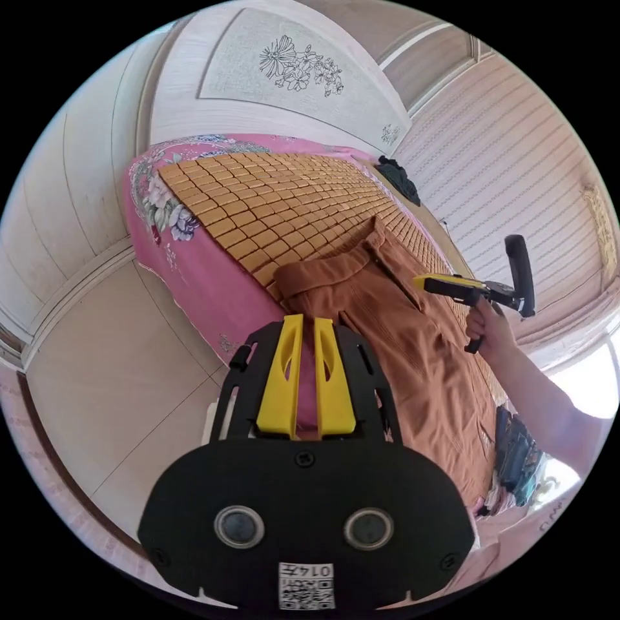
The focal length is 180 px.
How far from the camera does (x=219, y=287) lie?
7.76 inches

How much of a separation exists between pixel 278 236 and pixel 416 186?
1.89 metres

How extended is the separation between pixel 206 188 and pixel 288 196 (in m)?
0.15

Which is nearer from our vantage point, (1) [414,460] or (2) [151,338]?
(1) [414,460]

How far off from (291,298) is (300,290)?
13 mm

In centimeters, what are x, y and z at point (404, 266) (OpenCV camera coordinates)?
(20.3, -11.0, 36.2)

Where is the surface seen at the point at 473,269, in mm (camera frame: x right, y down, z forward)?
(1692, -490, 1424)

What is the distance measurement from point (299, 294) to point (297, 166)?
41.3cm

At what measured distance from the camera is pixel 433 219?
1217 millimetres

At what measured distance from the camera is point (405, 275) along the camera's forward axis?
0.34m

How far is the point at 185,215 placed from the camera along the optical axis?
0.19 meters

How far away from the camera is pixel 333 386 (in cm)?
7.5

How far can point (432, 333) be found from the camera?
300 millimetres

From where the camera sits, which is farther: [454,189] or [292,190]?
[454,189]

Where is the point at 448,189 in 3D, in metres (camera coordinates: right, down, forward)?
(1.268, -1.180, 1.149)

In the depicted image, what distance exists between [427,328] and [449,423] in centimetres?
20.6

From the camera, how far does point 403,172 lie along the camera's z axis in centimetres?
101.8

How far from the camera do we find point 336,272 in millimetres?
218

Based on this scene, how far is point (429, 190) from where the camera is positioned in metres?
1.26

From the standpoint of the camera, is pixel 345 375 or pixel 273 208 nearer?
pixel 345 375

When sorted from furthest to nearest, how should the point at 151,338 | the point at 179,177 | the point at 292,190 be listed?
1. the point at 151,338
2. the point at 292,190
3. the point at 179,177

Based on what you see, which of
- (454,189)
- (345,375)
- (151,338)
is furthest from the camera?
(454,189)

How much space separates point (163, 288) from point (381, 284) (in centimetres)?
74.0
